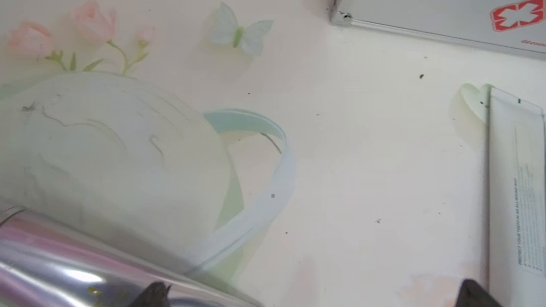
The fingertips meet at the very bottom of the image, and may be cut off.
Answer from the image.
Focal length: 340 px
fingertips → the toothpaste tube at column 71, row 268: 5.5 inches
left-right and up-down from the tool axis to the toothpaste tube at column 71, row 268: 4.7 inches to the left / 1.9 inches down
